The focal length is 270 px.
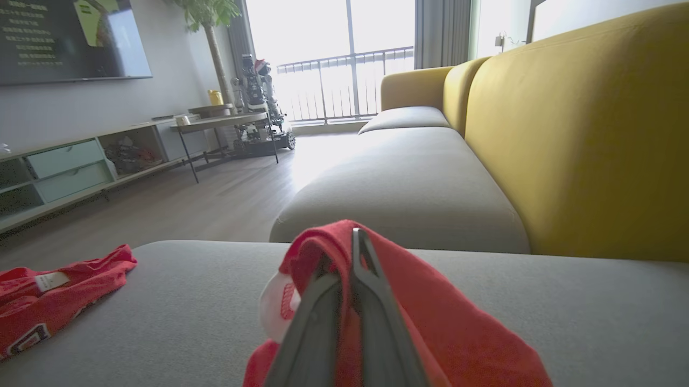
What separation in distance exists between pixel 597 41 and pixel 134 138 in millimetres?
2757

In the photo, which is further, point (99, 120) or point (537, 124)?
point (99, 120)

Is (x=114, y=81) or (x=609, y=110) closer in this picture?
(x=609, y=110)

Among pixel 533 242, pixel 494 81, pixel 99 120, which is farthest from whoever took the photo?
pixel 99 120

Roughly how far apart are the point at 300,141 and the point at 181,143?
1.260m

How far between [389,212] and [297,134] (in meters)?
3.135

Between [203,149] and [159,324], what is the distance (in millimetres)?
2584

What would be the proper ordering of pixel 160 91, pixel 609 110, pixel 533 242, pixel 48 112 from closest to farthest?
pixel 609 110, pixel 533 242, pixel 48 112, pixel 160 91

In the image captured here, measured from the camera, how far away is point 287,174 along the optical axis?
2.000 metres

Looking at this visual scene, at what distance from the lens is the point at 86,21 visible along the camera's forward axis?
1.844 metres

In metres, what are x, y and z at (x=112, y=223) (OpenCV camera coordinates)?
(-1.387, 0.189, 1.552)

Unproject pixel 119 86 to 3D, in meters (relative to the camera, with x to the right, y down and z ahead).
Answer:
(-1.854, -0.867, 2.129)

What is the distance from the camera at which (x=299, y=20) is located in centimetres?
309.6

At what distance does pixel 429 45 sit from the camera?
278.7 centimetres

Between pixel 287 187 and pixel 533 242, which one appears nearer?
pixel 533 242

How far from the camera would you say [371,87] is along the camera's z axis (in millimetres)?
3214

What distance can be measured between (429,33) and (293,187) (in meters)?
2.261

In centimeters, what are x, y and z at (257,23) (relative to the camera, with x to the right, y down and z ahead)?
(-105.5, -205.4, 320.6)

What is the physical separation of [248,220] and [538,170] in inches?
48.82

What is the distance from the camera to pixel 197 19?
2.561 meters

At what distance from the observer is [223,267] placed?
38.5 cm

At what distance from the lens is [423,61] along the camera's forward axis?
2858mm

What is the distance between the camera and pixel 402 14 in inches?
111.78
